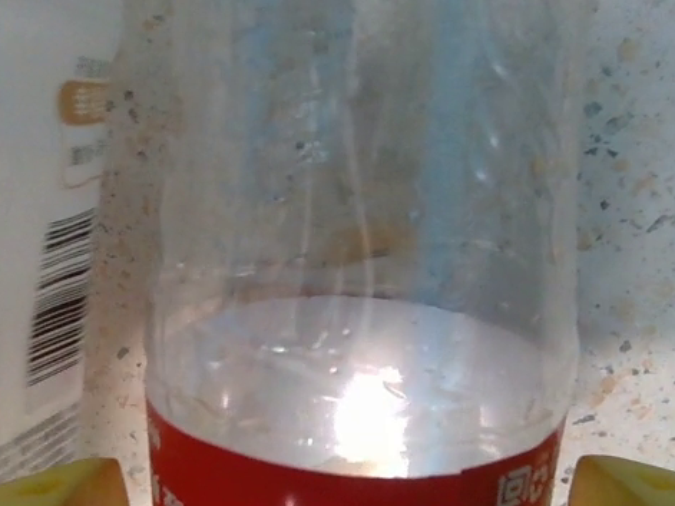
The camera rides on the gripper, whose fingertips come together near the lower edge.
**What planar nudge makes the fingers point straight at the barcode label at pixel (60, 350)? (in cm)**
Relative to where the gripper currently aims, the barcode label at pixel (60, 350) lies 6.3 cm left and 0.3 cm up.

**how far forward along the approach axis is the barcode label at pixel (60, 350) relative to the finger tips
(in cm)**
Measured along the approach axis, the fingertips are short of the barcode label at pixel (60, 350) by 3.6 cm.

